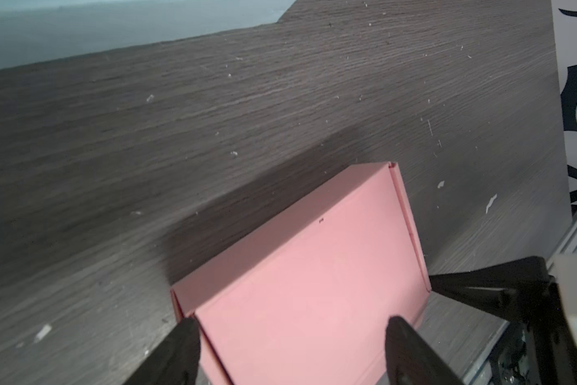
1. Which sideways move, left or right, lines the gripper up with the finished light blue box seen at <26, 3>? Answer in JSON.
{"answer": "left"}
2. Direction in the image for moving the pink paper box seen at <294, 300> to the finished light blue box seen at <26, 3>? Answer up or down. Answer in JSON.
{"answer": "up"}
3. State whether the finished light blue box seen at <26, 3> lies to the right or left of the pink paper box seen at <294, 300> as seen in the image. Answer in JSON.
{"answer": "left"}
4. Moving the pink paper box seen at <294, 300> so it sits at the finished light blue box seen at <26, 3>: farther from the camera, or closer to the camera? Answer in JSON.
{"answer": "closer"}
